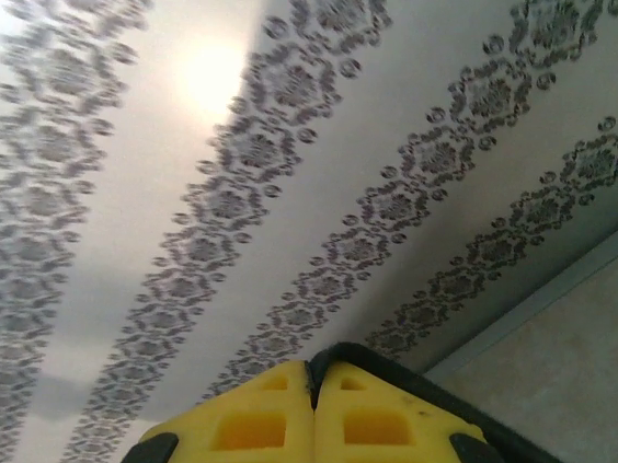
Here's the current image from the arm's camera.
Input: is the point at <479, 300> closer than 84 centimetres to the camera
Yes or no?
Output: yes
Input: closer one? the point at <405, 271> / the point at <105, 188>
Output: the point at <105, 188>
Input: need distance the point at <585, 155> to the point at <405, 271>
Answer in centimetres. No need to be exact. Don't use digits.
Output: nineteen centimetres
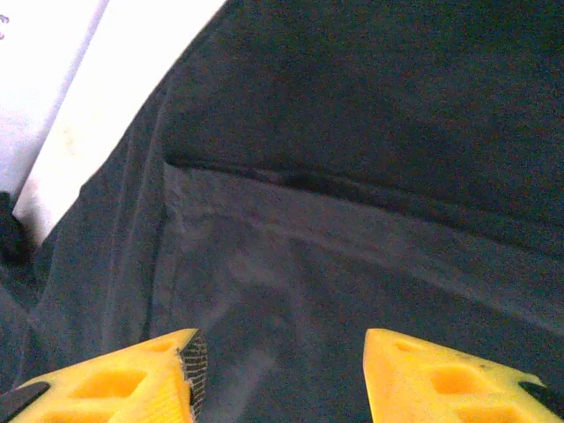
Input: is the point at <362, 34> closer than 23 centimetres to the camera
Yes or no?
Output: yes
Input: closer one? the point at <430, 352> / the point at <26, 46>
Output: the point at <430, 352>
Input: need distance the point at <292, 291> to the point at <430, 352>
Answer in centimetres. No need to be exact. Don't use digits.
Output: ten centimetres
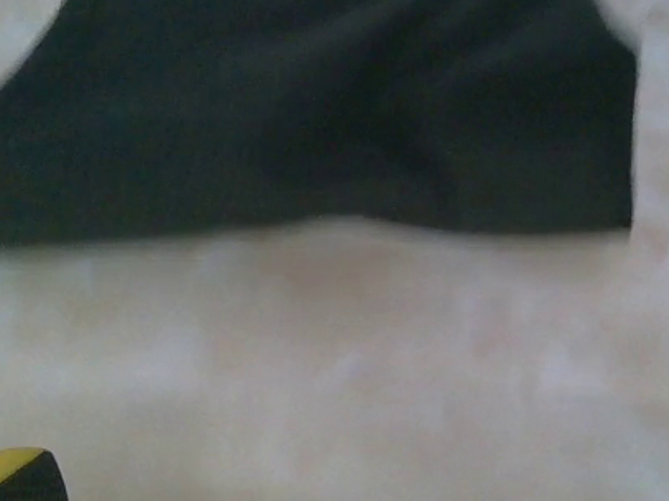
Input: is the point at <158, 337> closer than 42 centimetres to the camera
Yes or no?
Output: yes
Input: need distance the point at <447, 260> to the point at <148, 242>
Answer in centimetres. No need to be exact. Don't use digits.
Output: ten centimetres
